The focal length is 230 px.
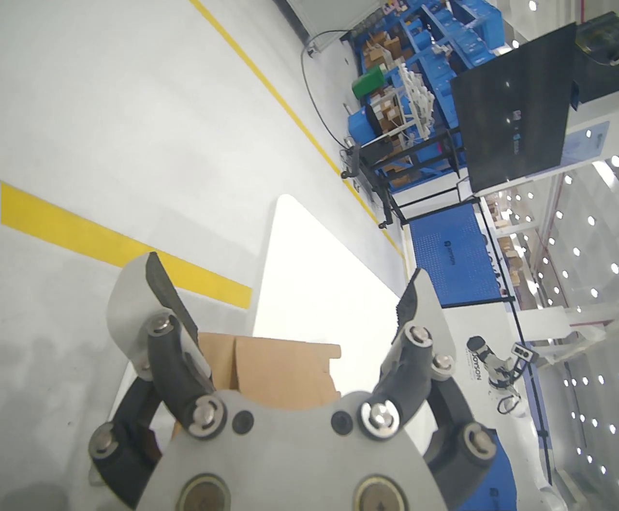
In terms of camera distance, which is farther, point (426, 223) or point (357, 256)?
point (426, 223)

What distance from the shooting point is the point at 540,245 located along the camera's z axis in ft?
11.884

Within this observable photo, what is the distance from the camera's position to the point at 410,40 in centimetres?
327.3

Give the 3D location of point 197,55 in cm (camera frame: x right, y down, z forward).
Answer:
(-49.4, -102.3, 109.7)

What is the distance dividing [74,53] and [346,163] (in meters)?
2.243

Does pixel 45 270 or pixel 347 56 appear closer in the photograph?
pixel 45 270

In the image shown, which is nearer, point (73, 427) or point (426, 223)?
point (73, 427)

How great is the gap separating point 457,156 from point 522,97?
0.754m

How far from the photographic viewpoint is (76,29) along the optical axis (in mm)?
658

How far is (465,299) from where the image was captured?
299.0cm

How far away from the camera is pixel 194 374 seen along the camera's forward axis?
2.81 inches

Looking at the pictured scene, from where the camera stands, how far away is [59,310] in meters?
0.539

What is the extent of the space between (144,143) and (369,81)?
13.011 ft

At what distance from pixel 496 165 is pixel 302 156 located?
6.393 ft

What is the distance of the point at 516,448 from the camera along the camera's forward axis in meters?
0.623

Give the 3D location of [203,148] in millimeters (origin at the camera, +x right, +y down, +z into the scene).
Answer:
(-410, -495, 1017)

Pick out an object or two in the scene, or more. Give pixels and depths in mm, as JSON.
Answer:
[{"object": "bench", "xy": [310, 272], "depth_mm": 328}]

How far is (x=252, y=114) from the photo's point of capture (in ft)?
4.448
